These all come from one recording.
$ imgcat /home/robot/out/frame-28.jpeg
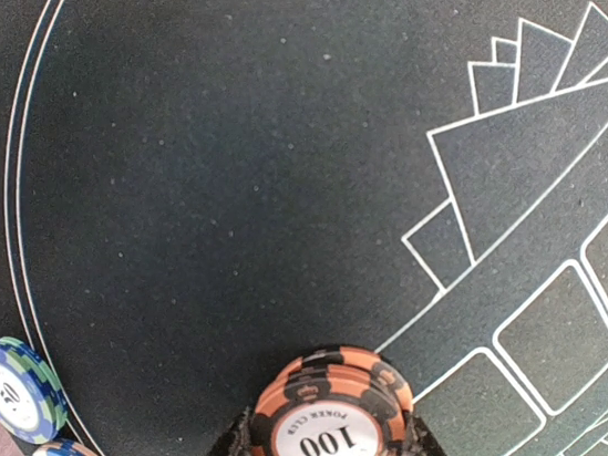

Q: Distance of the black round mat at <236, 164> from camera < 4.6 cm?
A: No
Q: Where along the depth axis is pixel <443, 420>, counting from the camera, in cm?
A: 9 cm
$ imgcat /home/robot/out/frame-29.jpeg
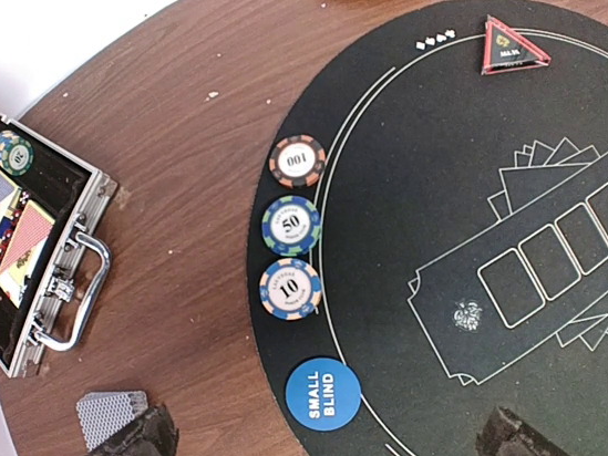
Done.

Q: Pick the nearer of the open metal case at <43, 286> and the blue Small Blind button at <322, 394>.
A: The blue Small Blind button
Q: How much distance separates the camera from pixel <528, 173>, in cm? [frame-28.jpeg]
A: 8 cm
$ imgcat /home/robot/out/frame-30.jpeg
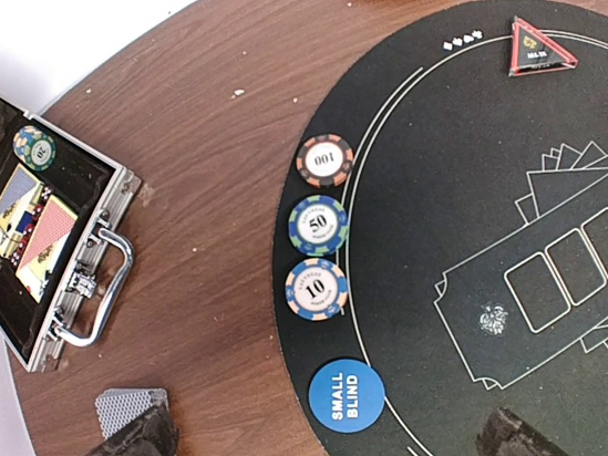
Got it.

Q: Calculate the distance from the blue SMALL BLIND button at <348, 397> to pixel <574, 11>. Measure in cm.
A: 40 cm
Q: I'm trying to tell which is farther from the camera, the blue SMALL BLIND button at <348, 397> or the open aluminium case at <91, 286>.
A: The open aluminium case
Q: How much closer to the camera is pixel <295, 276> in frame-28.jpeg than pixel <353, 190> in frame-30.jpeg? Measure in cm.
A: 17 cm
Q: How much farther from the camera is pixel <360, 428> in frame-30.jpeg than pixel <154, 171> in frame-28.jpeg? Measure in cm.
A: 12 cm
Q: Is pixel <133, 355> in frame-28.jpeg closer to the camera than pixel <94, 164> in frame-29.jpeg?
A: Yes
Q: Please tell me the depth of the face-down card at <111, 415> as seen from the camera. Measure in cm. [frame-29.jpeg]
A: 23 cm
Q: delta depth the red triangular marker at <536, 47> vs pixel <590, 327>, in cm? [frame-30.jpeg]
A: 6 cm
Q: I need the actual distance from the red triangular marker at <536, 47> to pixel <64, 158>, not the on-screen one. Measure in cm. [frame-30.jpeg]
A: 46 cm
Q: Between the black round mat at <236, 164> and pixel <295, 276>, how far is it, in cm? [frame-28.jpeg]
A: 3 cm
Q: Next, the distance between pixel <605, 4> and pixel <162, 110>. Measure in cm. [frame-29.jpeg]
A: 48 cm
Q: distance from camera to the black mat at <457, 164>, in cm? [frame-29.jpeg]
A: 25 cm
